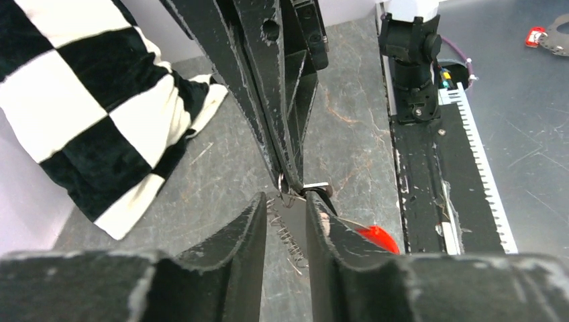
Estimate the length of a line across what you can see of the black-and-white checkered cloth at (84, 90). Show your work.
Real span ≈ 31.8 cm
Edges: (31, 156), (137, 27)
Span in pixels = √((137 − 31)² + (156 − 27)²) = 167 px
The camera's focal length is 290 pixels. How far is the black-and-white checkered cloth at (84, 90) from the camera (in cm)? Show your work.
Distance = focal length × real span / span in pixels = 290 × 31.8 / 167 = 55.2 cm
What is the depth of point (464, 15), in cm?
62.2
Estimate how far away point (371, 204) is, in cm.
45.2
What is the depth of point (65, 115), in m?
0.519
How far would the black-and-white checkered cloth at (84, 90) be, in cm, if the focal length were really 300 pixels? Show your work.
Distance = focal length × real span / span in pixels = 300 × 31.8 / 167 = 57.1 cm
